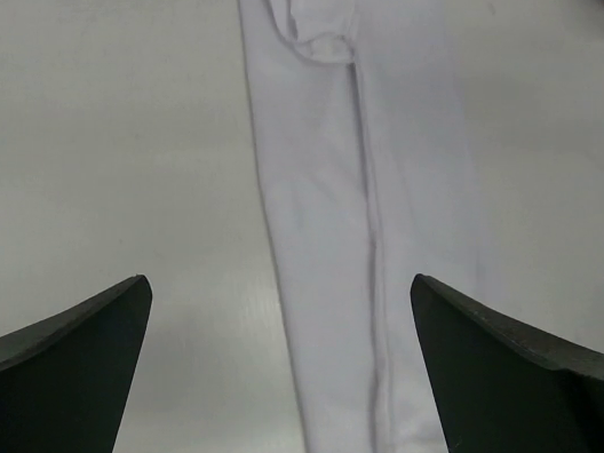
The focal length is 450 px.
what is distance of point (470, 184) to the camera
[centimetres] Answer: I'd estimate 38.5 centimetres.
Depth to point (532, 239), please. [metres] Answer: I'd estimate 0.385 metres.
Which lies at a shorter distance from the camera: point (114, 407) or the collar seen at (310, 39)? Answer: Point (114, 407) is nearer.
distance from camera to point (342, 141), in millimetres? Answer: Approximately 372 millimetres.
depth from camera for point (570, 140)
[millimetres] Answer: Depth: 407 millimetres.
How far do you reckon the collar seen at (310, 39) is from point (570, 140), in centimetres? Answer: Roughly 24.8 centimetres in a straight line.
